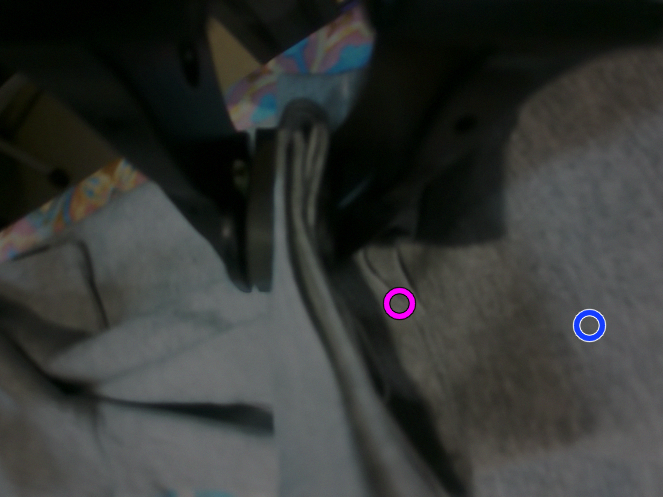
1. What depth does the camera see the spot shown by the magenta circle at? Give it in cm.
13.6
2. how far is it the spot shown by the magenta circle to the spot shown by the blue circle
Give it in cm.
6.0
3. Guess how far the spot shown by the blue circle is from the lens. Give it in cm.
13.4
